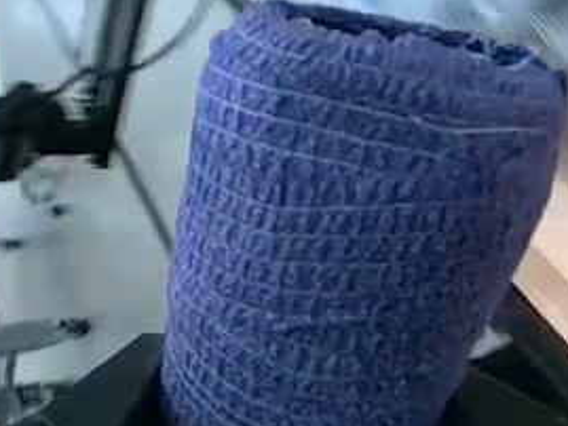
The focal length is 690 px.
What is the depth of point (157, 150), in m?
2.40
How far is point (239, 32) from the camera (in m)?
0.07
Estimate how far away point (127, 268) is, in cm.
266.9
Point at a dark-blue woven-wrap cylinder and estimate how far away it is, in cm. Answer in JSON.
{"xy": [381, 123], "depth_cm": 6.3}
